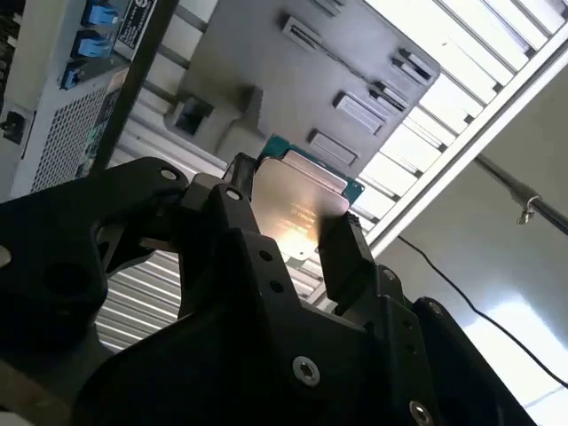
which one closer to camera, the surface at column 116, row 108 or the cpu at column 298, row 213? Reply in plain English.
Should be the cpu at column 298, row 213.

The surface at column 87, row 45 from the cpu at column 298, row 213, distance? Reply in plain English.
Best guess: 6.8 inches.

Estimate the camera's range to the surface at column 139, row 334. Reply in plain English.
I'd say 22.0 inches.

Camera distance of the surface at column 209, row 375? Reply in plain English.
Roughly 2.5 inches.

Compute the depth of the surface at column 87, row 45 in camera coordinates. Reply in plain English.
Around 8.2 inches.

